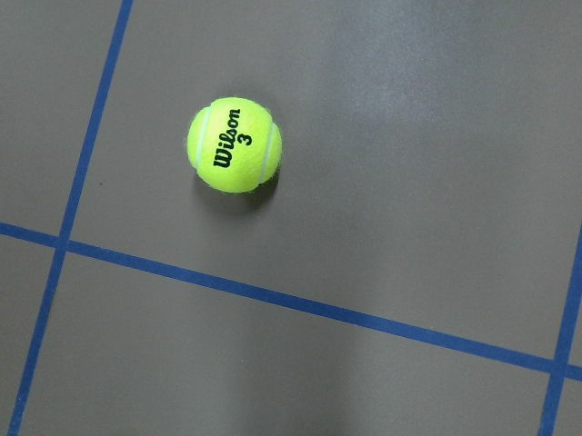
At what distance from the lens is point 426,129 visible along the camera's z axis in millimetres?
329

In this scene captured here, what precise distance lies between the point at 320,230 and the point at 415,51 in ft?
0.530

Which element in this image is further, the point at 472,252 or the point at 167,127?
the point at 167,127

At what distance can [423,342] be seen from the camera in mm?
319

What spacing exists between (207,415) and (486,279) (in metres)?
0.241

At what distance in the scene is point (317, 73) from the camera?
34.3 centimetres

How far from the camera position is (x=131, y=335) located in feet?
1.137

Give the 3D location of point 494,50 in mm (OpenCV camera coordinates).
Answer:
(158, -130, 327)

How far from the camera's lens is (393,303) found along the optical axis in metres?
0.323

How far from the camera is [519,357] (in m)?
0.309

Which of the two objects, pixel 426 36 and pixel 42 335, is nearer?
pixel 426 36

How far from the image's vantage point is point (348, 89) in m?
0.339

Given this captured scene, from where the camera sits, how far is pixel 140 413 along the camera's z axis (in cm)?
34.1

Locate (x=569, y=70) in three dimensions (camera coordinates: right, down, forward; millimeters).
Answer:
(213, -112, 319)

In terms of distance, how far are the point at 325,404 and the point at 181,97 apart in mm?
276

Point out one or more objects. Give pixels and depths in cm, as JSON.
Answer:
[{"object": "Wilson tennis ball", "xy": [234, 144], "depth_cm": 28.1}]

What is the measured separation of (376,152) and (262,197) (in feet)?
0.323
